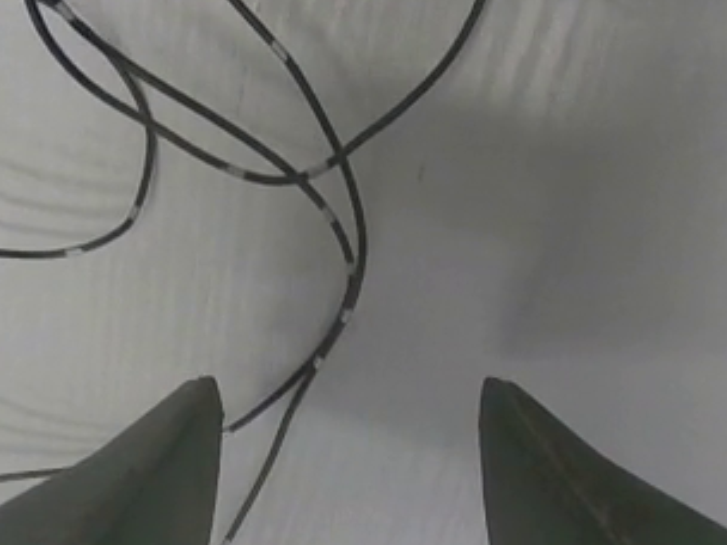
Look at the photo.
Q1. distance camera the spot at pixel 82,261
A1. Approx. 17.9cm

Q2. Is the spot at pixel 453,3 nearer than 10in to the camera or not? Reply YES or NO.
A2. YES

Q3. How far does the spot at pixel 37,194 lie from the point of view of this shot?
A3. Approx. 17.8cm

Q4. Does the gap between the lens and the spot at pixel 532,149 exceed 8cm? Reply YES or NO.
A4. YES

